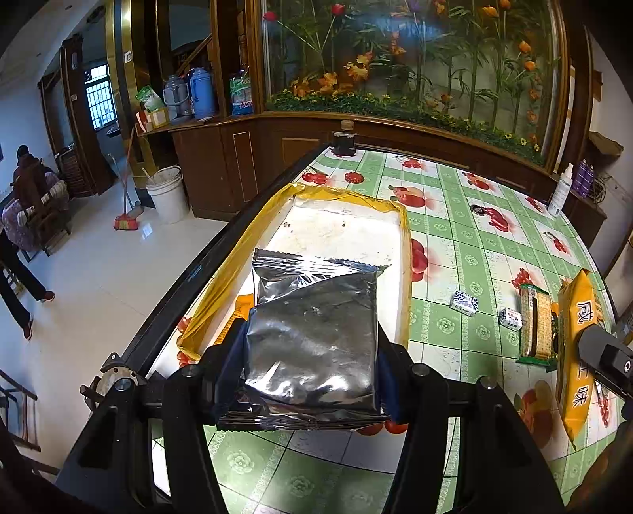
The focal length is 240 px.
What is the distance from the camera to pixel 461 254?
31.4cm

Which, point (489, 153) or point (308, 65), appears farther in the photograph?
point (308, 65)

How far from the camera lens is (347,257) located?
0.312 m

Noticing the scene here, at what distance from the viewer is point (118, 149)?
2387 mm

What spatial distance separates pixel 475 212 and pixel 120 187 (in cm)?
365.8

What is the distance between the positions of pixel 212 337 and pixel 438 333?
0.775 feet

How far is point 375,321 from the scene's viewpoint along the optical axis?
10.1 cm

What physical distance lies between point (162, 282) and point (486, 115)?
6.962ft

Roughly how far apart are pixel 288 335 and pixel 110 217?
109.51 inches

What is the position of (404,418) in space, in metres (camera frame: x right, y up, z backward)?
(0.033, -0.052, -0.063)

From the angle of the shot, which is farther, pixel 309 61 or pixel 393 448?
pixel 309 61

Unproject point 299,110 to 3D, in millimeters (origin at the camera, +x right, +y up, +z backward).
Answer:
(-28, 846, -1194)

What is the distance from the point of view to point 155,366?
0.200m

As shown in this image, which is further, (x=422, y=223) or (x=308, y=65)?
(x=308, y=65)

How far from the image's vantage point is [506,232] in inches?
13.98

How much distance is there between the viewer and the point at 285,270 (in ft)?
0.399

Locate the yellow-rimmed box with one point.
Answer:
[403,252]

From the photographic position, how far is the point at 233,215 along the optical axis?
163.5 centimetres

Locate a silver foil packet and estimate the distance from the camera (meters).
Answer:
(312,337), 0.099 meters
